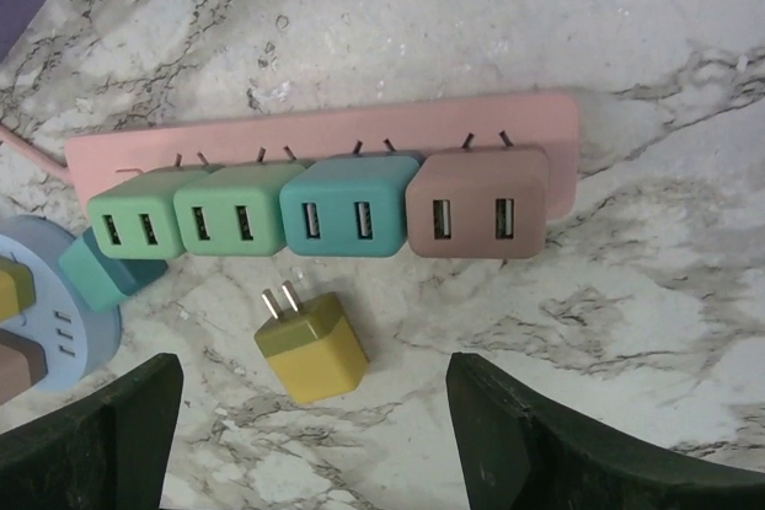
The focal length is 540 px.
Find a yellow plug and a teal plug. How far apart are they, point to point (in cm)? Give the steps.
Yellow plug: at (305, 341), depth: about 25.4 cm
Teal plug: at (107, 279), depth: about 28.3 cm
Gap across the image: about 11.2 cm
Depth gap = 28.3 - 25.4 = 2.9 cm
Distance = sqrt(gap across the image^2 + depth gap^2) = sqrt(11.2^2 + 2.9^2) = 11.6 cm
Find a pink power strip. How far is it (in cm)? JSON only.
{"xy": [523, 119], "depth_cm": 18.2}
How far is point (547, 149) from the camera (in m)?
0.183
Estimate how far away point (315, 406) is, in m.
0.305
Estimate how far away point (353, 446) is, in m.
0.309
